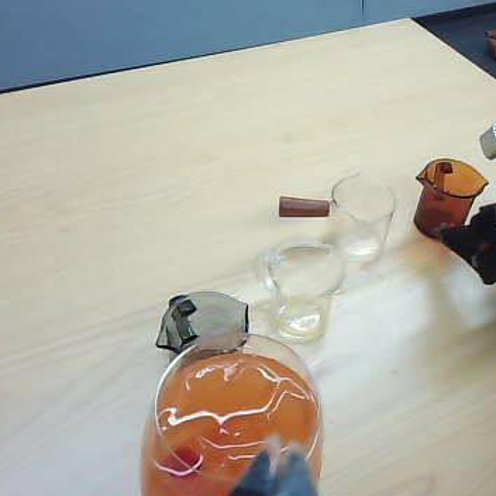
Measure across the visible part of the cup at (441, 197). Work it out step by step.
Physical size: about 8.0 cm
Edges: (422, 232), (462, 162)
Apparent size = sqrt((462 - 422)^2 + (232 - 162)^2) = 81 px
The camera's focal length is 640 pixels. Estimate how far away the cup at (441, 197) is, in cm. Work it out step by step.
Depth = focal length * physical size / apparent size = 640 * 8.0 / 81 = 63.2 cm
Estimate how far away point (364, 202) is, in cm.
65.7
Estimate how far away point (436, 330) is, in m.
0.55
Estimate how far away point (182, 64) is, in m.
0.80
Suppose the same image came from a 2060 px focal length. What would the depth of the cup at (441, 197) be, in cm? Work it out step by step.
Depth = focal length * physical size / apparent size = 2060 * 8.0 / 81 = 203.5 cm
